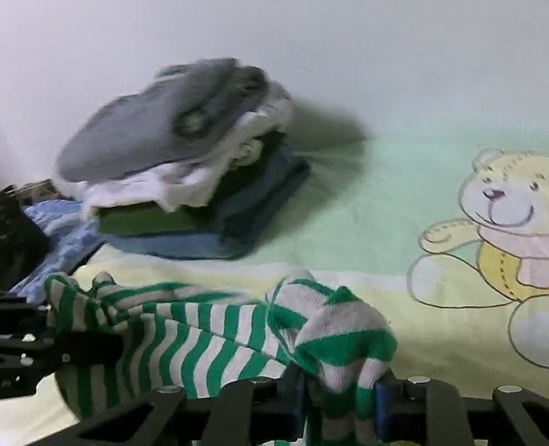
Point [14, 56] lies at roughly 79 centimetres from the camera.
Point [137, 68] lies at roughly 63 centimetres from the camera.
As the crow flies, point [168, 18] to point [406, 229] is 45 centimetres.
Looking through the camera, point [365, 149] is about 51 centimetres away.
Point [168, 18] lies at roughly 54 centimetres from the camera.
